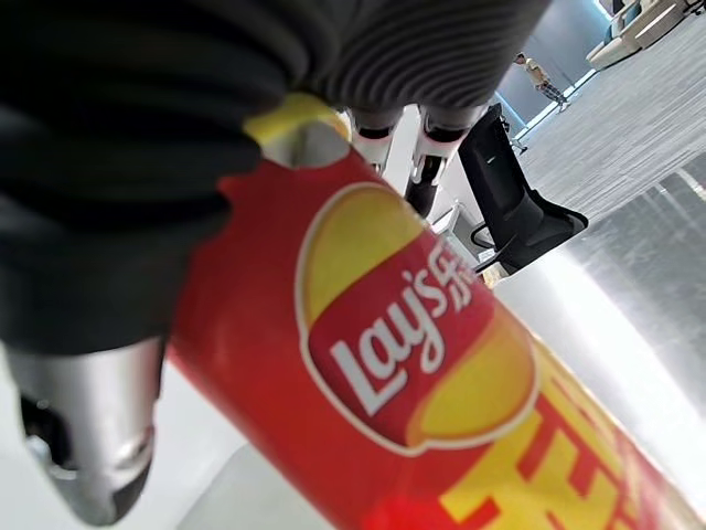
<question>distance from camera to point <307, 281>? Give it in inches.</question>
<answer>Maybe 2.9 in.</answer>
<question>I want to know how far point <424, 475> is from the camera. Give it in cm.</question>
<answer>Point <424, 475> sits about 7.1 cm away.</answer>
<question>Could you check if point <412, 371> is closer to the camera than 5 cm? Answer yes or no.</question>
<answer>no</answer>
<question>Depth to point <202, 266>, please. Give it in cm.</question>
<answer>It's about 7.4 cm away.</answer>
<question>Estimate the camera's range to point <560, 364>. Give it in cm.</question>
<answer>That's 8.6 cm.</answer>
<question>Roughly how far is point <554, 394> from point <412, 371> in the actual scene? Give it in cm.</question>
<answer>I'd say 3.4 cm.</answer>
